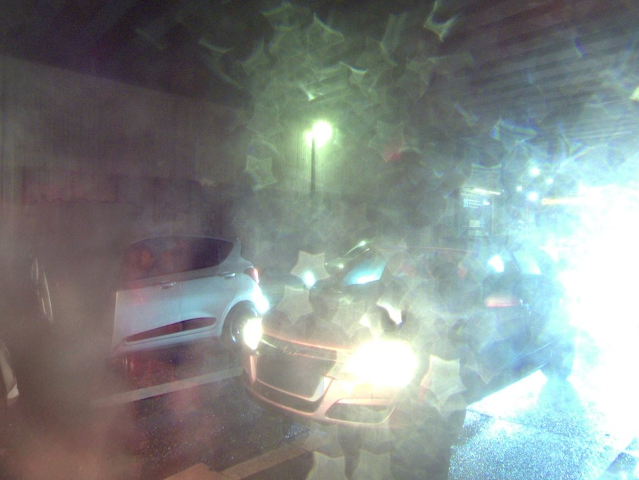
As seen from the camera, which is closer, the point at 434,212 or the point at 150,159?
the point at 150,159

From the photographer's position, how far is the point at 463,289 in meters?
4.39

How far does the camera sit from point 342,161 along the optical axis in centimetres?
1792

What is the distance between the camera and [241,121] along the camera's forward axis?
14269 mm

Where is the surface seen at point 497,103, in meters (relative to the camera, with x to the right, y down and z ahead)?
(5.41, -4.03, 16.26)

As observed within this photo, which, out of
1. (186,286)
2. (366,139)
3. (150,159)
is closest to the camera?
(186,286)

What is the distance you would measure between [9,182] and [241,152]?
252 inches

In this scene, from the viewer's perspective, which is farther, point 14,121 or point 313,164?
point 313,164

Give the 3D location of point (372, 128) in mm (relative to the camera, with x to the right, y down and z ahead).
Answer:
(1992, -4136, 19701)

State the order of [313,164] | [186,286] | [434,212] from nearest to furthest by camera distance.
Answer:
[186,286] < [313,164] < [434,212]

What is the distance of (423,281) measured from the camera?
217 inches

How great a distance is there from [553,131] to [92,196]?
17717mm

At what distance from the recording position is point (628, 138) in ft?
73.4

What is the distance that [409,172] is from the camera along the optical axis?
69.8ft

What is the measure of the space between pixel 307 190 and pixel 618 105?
966 centimetres

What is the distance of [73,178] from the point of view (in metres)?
10.5

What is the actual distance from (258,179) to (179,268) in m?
9.39

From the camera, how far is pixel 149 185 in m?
12.1

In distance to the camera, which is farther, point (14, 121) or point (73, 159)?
point (73, 159)

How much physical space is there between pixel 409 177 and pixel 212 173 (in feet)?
33.5

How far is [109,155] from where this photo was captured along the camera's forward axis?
36.8 ft

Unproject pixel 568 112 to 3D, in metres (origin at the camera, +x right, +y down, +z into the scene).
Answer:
(8.02, -4.02, 17.57)

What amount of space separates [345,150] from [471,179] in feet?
32.5
